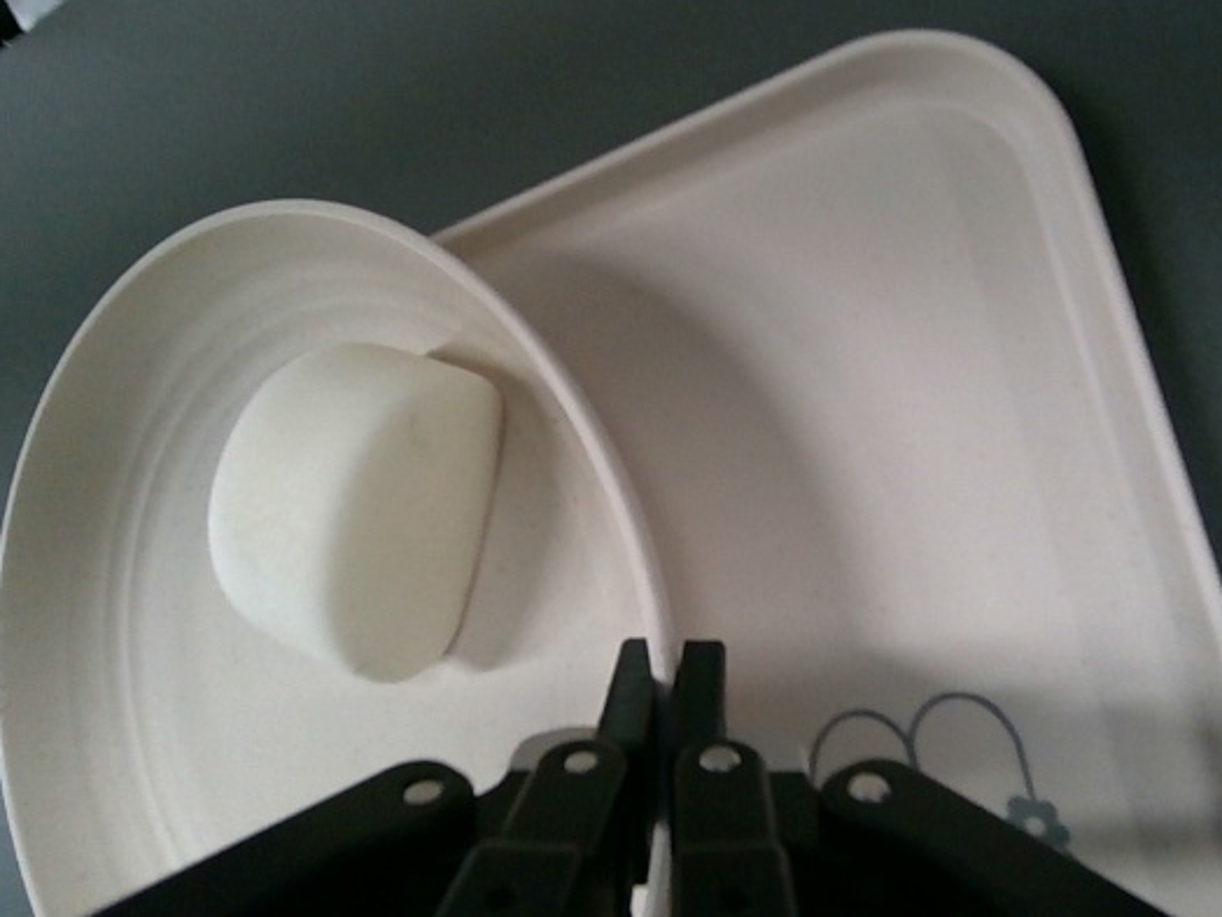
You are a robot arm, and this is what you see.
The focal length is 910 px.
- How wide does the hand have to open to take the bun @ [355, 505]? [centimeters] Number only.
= 5.6
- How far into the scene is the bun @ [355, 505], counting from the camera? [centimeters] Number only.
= 17.3
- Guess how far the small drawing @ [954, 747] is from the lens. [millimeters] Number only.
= 160
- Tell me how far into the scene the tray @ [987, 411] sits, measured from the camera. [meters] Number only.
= 0.162
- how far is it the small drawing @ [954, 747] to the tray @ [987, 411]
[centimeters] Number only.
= 6.0
